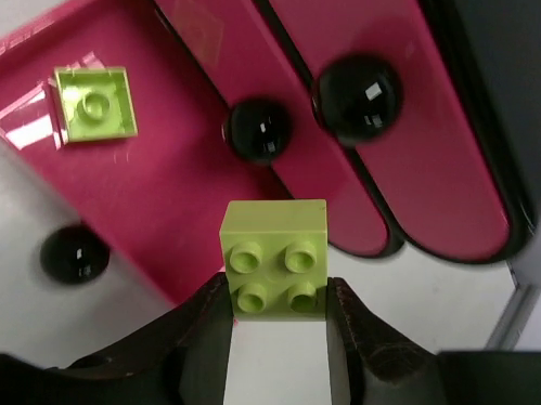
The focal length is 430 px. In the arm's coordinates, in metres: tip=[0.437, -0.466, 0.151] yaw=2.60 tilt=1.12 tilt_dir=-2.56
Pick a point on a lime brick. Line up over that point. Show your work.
Lime brick: at (273, 238)
Where the gripper would land: (280, 284)
Error right in the image ≈ -0.016 m
Error up in the image ≈ 0.015 m
Image right, in the arm's axes = (cos(yaw), sin(yaw)) = (cos(2.60), sin(2.60)) = (-0.857, 0.516)
Image up, in the arm's axes = (-sin(yaw), cos(yaw)) = (-0.516, -0.857)
Move = error right × image right + error up × image up = -0.016 × (-0.857, 0.516) + 0.015 × (-0.516, -0.857) = (0.006, -0.021) m
New position = tip + move = (0.437, -0.466) + (0.006, -0.021) = (0.443, -0.487) m
Length of the move = √(0.006² + (-0.021)²) = 0.022 m
Already lined up (within 0.02 m)? 0.022 ≥ 0.02, so no
